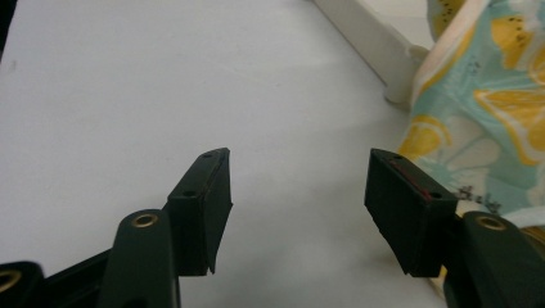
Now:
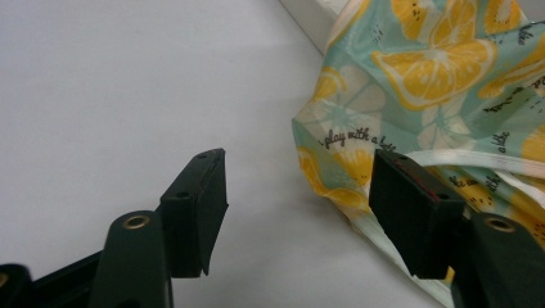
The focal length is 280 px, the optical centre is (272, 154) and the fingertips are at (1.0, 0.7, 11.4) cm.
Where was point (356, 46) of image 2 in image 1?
[460, 90]
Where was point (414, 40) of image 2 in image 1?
[511, 69]
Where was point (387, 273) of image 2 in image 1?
out of view
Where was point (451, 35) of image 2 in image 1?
out of view
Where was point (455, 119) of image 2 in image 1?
out of view
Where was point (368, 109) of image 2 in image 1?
[473, 165]
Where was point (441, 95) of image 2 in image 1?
out of view
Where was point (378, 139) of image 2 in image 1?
[483, 198]
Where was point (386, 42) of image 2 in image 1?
[483, 76]
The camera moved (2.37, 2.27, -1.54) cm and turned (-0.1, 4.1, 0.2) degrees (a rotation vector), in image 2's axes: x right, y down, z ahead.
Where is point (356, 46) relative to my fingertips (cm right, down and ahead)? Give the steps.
Same point in image 1: (460, 90)
Lens distortion: small
Corrected for the turn = (460, 90) rotated by (0.1, -4.1, -0.2) degrees = (432, 92)
Shift in x = 432 - 356 = 76 px
Pixels from centre = 432 - 272 = 160 px
Depth = (focal length · move right - pixels from centre · move ahead) / shift = (280 · 2.37 - 160 · (-1.54)) / 76 = (663.6 - (-246.4)) / 76 = 910 / 76 = 12.0 cm
Right of the camera = (x - centre x) · depth / focal length = (356 - 272) · 12.0 / 280 = 3.6 cm
Down from the camera = (y - centre y) · depth / focal length = (46 - 154) · 12.0 / 280 = -4.6 cm
Offset = (right, down, depth) - fingertips = (3.6, -4.6, 12.0) - (1.0, 0.7, 11.4) = (2.6, -5.3, 0.6) cm
Between the fingers? no
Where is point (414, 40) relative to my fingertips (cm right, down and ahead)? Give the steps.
Same point in image 1: (511, 69)
Lens distortion: small
Corrected for the turn = (511, 69) rotated by (0.1, -4.1, -0.2) degrees = (478, 72)
Shift in x = 478 - 414 = 64 px
Pixels from centre = 478 - 272 = 206 px
Depth = (focal length · move right - pixels from centre · move ahead) / shift = (280 · 2.37 - 206 · (-1.54)) / 64 = (663.6 - (-317.24)) / 64 = 980.84 / 64 = 15.3 cm
Right of the camera = (x - centre x) · depth / focal length = (414 - 272) · 15.3 / 280 = 7.8 cm
Down from the camera = (y - centre y) · depth / focal length = (40 - 154) · 15.3 / 280 = -6.2 cm
Offset = (right, down, depth) - fingertips = (7.8, -6.2, 15.3) - (1.0, 0.7, 11.4) = (6.8, -6.9, 3.9) cm
Between the fingers? no
